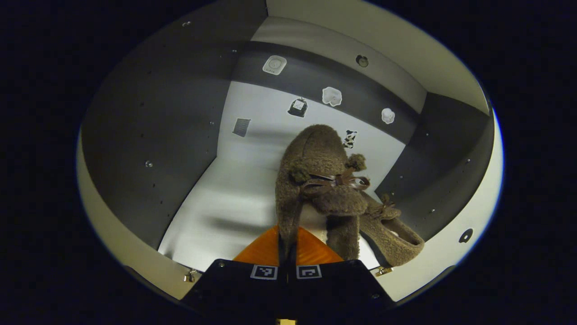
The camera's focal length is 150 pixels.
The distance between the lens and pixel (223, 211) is 0.200 meters.
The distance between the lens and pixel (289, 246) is 0.094 meters.
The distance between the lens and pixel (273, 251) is 0.085 meters.
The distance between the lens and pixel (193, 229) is 0.148 meters.
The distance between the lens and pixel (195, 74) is 0.105 meters.
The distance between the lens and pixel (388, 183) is 0.382 meters.
